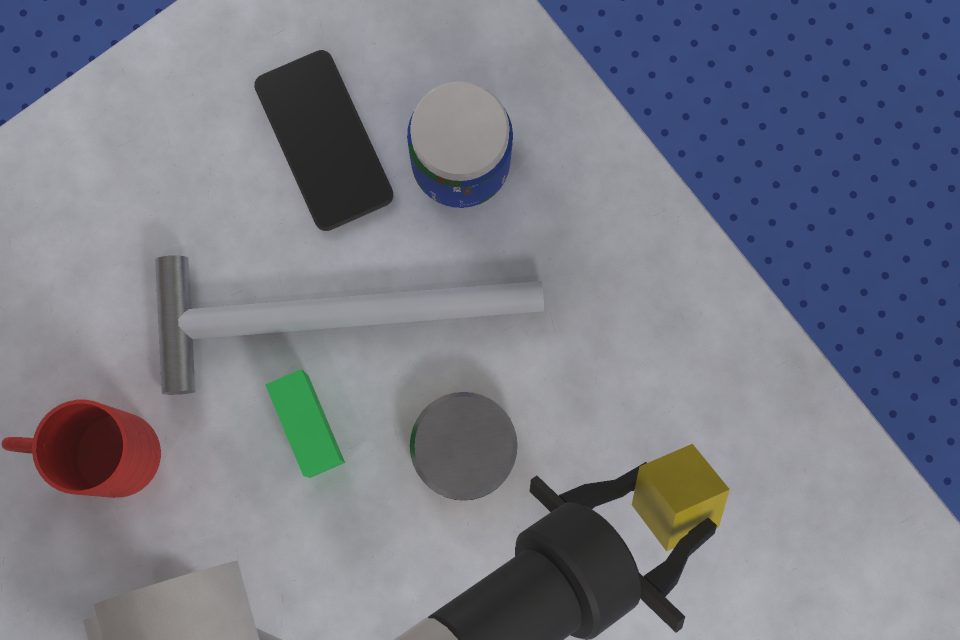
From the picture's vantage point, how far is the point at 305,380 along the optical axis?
1.09m

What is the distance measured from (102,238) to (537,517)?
0.42m

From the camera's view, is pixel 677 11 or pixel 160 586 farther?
pixel 677 11

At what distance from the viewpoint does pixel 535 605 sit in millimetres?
796

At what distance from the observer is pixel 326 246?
1.15 m

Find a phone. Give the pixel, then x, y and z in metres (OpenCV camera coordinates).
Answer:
[323,140], at (-0.130, -0.149, 1.158)

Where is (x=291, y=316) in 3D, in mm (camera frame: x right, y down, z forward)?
(-151, -3, 1119)

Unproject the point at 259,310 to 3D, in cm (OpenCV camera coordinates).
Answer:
(-17.7, -0.8, 112.1)

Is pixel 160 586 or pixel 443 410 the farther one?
pixel 443 410

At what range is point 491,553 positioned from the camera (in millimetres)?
1118

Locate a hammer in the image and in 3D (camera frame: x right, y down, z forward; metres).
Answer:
(309, 314), at (-0.137, -0.004, 1.119)

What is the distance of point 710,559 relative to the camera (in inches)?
44.02

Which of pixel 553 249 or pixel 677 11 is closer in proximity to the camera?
pixel 553 249

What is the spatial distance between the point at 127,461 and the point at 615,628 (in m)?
0.40

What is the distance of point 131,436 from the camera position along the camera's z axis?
103.4 cm

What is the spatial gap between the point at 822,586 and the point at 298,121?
0.57m

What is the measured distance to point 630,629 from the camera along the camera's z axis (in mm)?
1110

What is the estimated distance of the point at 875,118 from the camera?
201.4 cm

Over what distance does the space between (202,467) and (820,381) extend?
507 millimetres
